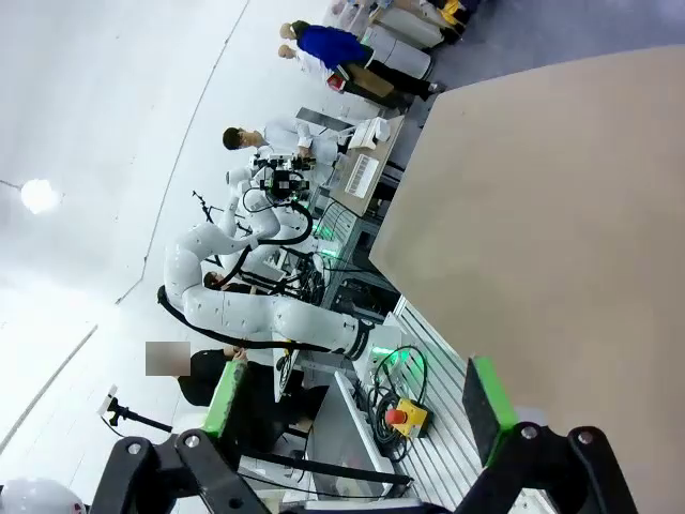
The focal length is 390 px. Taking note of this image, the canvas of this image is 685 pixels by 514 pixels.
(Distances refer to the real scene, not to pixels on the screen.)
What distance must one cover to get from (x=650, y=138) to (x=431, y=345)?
758 mm

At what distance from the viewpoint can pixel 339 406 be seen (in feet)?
4.443

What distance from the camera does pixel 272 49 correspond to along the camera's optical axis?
3.424 metres

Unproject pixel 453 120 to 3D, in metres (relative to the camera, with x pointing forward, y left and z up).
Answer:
(1.012, -0.310, 0.405)

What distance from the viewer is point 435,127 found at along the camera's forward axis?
3.638ft

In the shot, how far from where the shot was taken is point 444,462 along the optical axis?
30.73 inches

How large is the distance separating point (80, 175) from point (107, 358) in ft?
6.441

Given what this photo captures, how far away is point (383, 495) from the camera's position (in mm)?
880

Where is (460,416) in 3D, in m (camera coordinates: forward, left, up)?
(0.794, -0.262, -0.338)

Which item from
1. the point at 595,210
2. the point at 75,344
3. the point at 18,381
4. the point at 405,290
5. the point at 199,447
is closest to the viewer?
the point at 199,447

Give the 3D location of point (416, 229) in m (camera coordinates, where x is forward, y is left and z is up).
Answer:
(1.005, -0.193, 0.091)

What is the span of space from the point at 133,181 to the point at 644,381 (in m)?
4.267

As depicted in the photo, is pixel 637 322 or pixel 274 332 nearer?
pixel 637 322

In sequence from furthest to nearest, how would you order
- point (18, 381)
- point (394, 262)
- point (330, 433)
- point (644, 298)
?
point (18, 381) → point (330, 433) → point (394, 262) → point (644, 298)

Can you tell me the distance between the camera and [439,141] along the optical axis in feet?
3.452

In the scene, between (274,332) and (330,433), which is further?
(330,433)

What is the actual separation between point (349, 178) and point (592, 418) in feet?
7.987

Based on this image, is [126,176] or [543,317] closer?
[543,317]

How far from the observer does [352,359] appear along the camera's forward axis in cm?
114.5

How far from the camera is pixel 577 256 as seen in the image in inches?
18.68

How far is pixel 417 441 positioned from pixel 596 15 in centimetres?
242.1

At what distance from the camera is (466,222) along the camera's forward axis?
788 millimetres

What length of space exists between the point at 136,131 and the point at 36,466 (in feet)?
10.467
